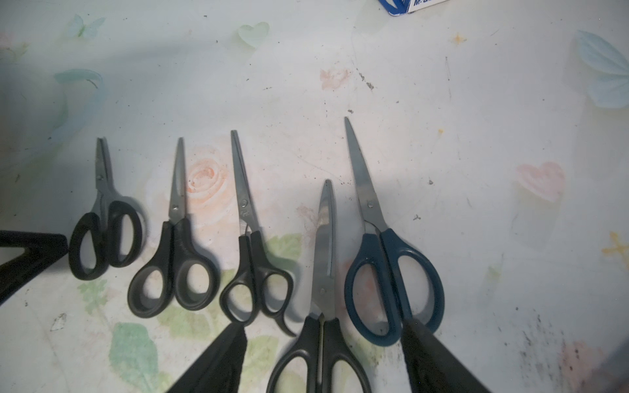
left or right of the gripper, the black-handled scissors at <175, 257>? Left
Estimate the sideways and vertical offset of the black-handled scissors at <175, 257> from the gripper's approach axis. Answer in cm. 11.1 cm left, then 2.5 cm down
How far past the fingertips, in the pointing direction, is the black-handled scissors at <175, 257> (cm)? 7.3 cm
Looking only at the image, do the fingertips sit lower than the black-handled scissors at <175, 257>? Yes
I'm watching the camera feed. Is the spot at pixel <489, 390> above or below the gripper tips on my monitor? Below
